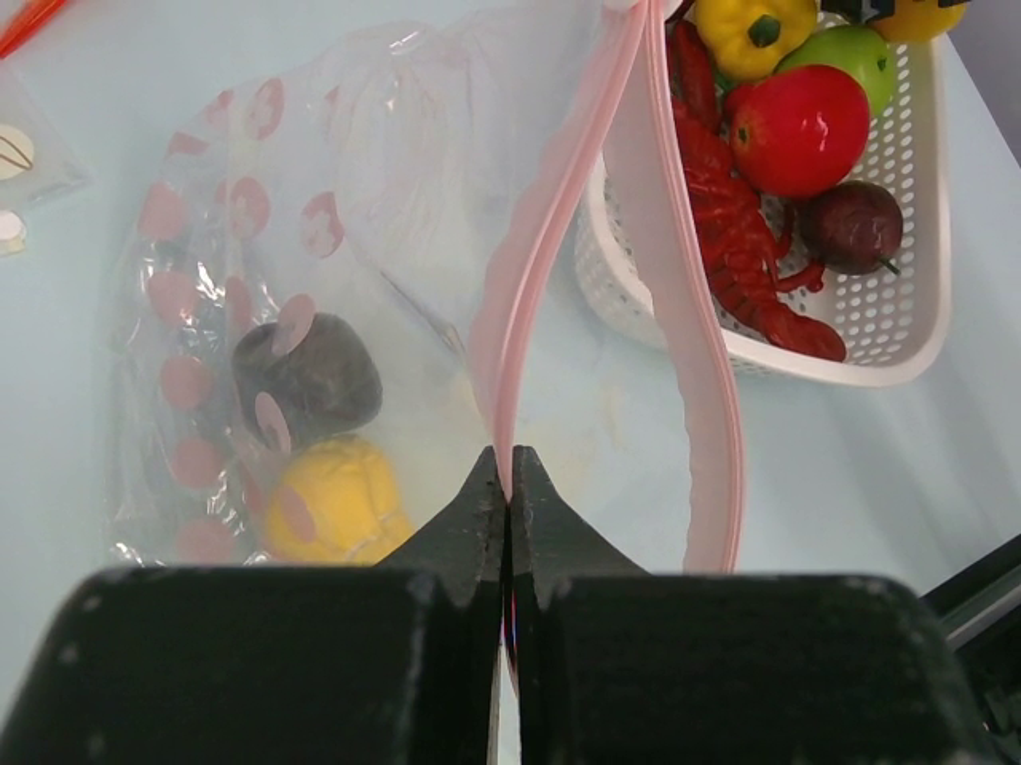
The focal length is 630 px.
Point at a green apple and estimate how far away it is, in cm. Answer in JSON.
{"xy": [852, 48], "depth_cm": 41.5}
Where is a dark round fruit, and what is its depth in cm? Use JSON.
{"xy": [324, 386], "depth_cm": 31.0}
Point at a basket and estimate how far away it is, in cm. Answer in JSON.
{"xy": [890, 319], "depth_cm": 40.0}
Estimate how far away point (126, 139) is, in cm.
33.5
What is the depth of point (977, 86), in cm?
58.8
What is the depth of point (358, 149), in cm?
36.0
